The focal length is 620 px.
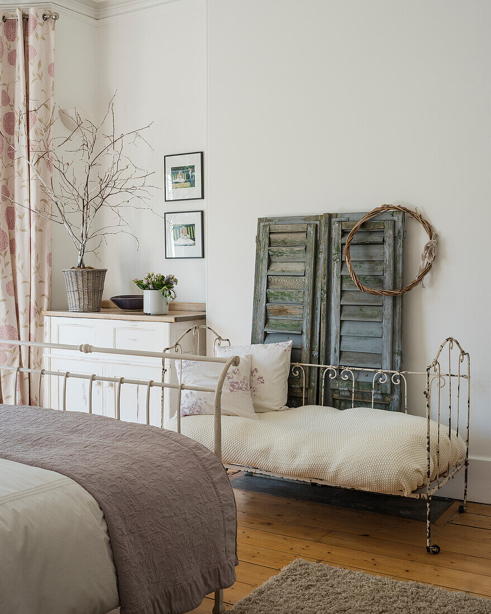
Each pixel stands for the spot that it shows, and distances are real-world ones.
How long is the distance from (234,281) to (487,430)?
1.58 metres

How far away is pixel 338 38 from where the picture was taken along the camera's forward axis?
328 cm

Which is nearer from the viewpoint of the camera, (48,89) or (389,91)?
(389,91)

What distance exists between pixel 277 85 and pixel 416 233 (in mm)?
1148

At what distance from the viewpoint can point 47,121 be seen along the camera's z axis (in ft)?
13.5

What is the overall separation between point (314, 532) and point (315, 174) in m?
1.83

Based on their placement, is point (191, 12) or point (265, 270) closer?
point (265, 270)

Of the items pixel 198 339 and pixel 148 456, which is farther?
pixel 198 339

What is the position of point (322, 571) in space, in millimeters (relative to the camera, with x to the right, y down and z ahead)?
(277, 958, 2262)

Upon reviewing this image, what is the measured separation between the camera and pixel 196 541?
171cm

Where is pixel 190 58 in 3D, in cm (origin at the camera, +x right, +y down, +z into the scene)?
(-36, -165, 414)

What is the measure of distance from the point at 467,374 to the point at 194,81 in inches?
100

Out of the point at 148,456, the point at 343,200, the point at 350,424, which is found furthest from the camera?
the point at 343,200

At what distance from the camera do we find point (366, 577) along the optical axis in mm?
2209

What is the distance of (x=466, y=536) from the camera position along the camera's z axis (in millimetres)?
2615

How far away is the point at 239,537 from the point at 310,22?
104 inches

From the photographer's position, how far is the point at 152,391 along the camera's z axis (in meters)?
3.70

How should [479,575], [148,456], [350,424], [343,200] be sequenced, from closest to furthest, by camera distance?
[148,456], [479,575], [350,424], [343,200]

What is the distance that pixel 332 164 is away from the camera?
3.33m

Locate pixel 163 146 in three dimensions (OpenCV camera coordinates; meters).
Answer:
(-0.55, -1.09, 4.24)

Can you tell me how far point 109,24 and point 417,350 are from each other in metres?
3.17

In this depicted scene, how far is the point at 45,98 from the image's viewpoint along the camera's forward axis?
4.11 meters

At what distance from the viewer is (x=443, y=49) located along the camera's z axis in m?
3.04
